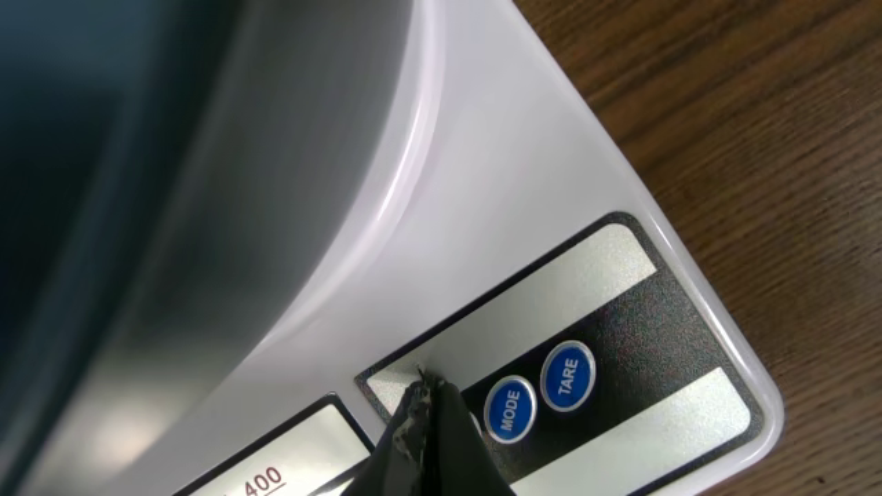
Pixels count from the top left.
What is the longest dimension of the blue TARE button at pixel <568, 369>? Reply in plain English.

15 millimeters.

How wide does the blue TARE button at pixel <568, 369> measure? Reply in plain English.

Roughly 11 millimeters.

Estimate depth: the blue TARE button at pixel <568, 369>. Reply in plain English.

The depth is 94 millimeters.

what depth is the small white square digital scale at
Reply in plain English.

It's about 93 millimeters away.

